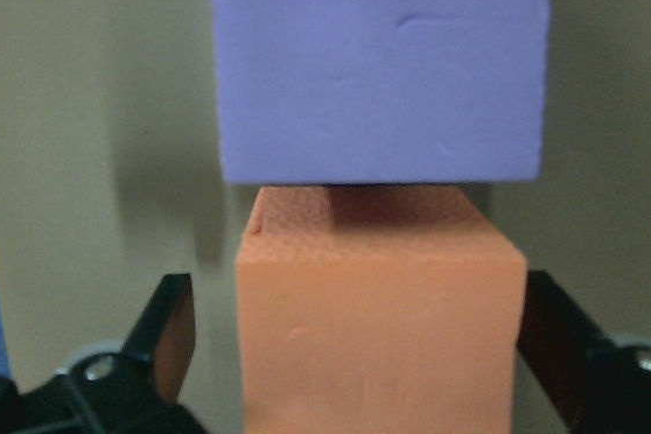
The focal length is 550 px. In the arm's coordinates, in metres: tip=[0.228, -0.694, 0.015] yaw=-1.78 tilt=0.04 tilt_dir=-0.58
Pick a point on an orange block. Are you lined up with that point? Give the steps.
Orange block: at (376, 316)
Spot straight below the gripper: (354, 284)
Offset right in the picture ≈ 0.001 m
Offset up in the picture ≈ 0.014 m (measured parallel to the ground, though from here the point appears below the landing spot)
Picture right, in the arm's axes = (cos(yaw), sin(yaw)) = (cos(-1.78), sin(-1.78)) = (-0.208, -0.978)
Picture up, in the arm's axes = (-sin(yaw), cos(yaw)) = (0.978, -0.208)
Move = offset right · picture right + offset up · picture up = 0.001 · (-0.208, -0.978) + 0.014 · (0.978, -0.208) = (0.013, -0.004) m
Goal = tip + move = (0.228, -0.694) + (0.013, -0.004) = (0.241, -0.698) m
Distance to move = √(0.013² + (-0.004)²) = 0.014 m
Lined up (within 0.02 m)? 0.014 < 0.02, so yes
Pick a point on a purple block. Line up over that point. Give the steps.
Purple block: at (382, 26)
Spot straight below the gripper: (354, 284)
Offset right in the picture ≈ 0.002 m
Offset up in the picture ≈ 0.071 m
Picture right, in the arm's axes = (cos(yaw), sin(yaw)) = (cos(-1.78), sin(-1.78)) = (-0.208, -0.978)
Picture up, in the arm's axes = (-sin(yaw), cos(yaw)) = (0.978, -0.208)
Move = offset right · picture right + offset up · picture up = 0.002 · (-0.208, -0.978) + 0.071 · (0.978, -0.208) = (0.069, -0.017) m
Goal = tip + move = (0.228, -0.694) + (0.069, -0.017) = (0.297, -0.711) m
Distance to move = √(0.069² + (-0.017)²) = 0.071 m
Lined up before the move (within 0.02 m)? 0.071 ≥ 0.02, so no
